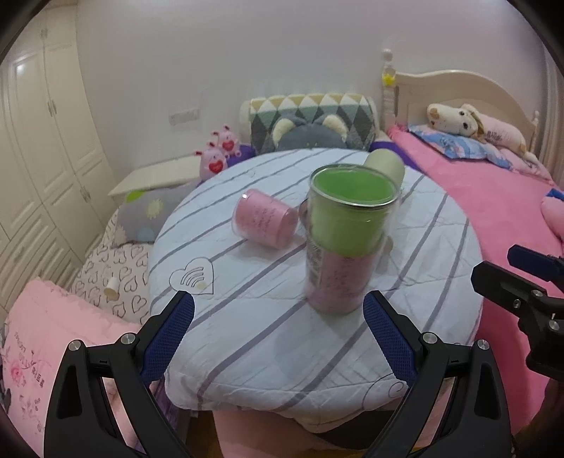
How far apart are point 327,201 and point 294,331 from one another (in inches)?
5.28

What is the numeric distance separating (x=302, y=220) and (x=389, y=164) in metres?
0.176

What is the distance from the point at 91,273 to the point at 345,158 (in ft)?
4.510

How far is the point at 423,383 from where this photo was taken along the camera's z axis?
43 millimetres

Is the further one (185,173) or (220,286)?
(185,173)

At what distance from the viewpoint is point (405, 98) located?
965 mm

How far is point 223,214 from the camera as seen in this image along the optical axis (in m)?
0.370

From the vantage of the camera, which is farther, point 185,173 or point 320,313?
point 185,173

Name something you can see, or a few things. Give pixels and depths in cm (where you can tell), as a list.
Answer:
- upright cup [347,239]: 14.7 cm
- wardrobe [42,148]
- round table [440,246]: 24.5 cm

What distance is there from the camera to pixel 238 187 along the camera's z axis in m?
0.435

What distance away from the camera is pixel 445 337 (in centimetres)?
15.5

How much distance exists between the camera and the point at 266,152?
107.0cm

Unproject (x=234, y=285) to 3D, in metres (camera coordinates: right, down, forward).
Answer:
(-0.051, 0.065, 0.250)

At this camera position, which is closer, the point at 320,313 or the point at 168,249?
the point at 320,313

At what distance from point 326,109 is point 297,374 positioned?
1161 millimetres

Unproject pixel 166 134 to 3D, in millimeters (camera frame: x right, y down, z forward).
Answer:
(-819, -721, 1341)

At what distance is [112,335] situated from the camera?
425 mm

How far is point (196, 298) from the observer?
0.240 metres
